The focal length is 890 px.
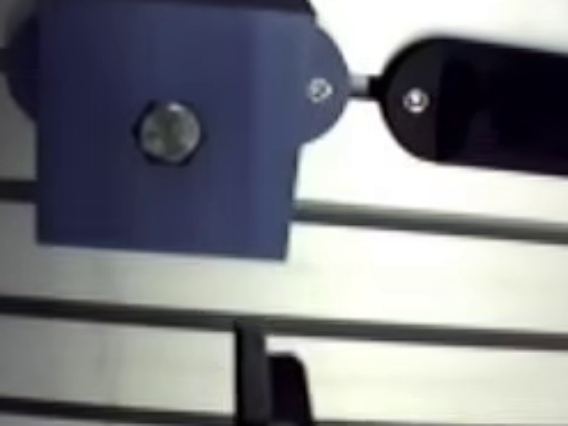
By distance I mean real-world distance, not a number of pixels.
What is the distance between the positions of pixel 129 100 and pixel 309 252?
4.82 inches

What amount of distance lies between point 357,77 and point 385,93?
0.58 inches

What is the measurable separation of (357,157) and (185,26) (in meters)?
0.111

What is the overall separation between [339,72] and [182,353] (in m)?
0.131

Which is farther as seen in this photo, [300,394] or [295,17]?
[295,17]

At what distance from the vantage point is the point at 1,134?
31.0 cm

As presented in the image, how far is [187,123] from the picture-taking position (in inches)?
9.44

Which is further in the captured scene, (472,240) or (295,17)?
(472,240)

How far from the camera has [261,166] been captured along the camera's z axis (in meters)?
0.247

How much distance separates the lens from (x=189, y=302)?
34.4 centimetres

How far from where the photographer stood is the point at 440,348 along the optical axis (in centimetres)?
36.0

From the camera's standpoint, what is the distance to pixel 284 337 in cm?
35.3

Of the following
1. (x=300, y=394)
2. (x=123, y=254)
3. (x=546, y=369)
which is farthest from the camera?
(x=546, y=369)

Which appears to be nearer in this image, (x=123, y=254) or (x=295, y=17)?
(x=295, y=17)

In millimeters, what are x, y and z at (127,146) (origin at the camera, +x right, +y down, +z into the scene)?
(-43, -19, 242)

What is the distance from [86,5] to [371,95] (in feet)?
0.410

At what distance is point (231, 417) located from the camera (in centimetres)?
37.6

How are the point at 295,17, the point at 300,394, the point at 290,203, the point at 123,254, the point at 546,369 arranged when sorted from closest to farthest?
the point at 300,394 < the point at 295,17 < the point at 290,203 < the point at 123,254 < the point at 546,369

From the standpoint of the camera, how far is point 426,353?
36.0 centimetres

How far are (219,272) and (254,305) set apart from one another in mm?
19

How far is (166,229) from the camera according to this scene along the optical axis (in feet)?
0.828

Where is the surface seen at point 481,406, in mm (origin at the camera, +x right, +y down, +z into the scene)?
(87, 84, 374)

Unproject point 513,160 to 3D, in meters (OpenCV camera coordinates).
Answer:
(0.081, -0.019, 0.305)
